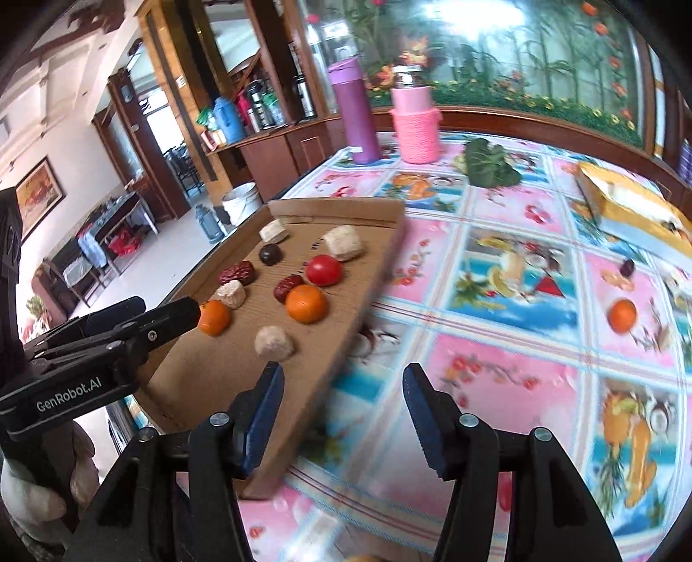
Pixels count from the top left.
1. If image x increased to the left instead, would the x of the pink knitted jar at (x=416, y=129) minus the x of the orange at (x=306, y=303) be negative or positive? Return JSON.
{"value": "negative"}
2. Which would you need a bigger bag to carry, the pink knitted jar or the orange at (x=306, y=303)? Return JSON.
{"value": "the pink knitted jar"}
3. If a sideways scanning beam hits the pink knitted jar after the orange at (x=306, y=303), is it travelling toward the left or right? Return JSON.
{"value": "right"}
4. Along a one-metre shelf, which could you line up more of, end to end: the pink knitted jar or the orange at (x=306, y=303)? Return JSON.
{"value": "the orange"}
